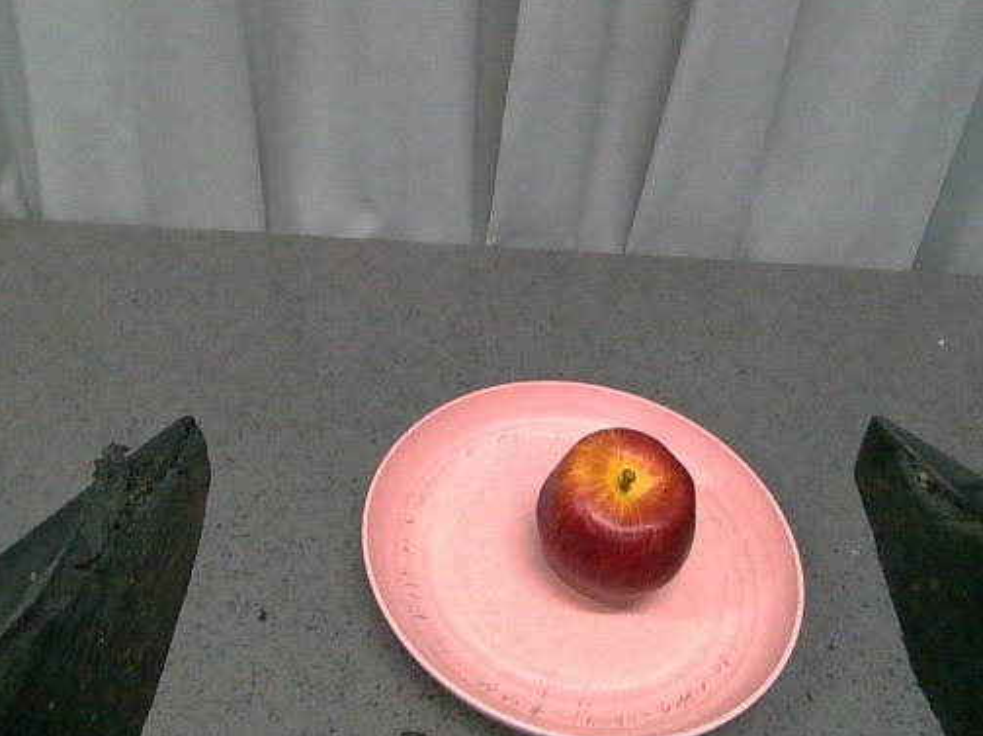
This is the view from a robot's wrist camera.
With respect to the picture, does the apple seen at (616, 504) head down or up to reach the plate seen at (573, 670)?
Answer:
down
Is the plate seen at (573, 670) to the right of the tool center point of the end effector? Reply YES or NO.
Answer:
YES
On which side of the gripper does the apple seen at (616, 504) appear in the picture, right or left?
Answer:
right
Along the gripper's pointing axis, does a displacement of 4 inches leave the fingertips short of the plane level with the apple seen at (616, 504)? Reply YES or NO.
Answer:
YES
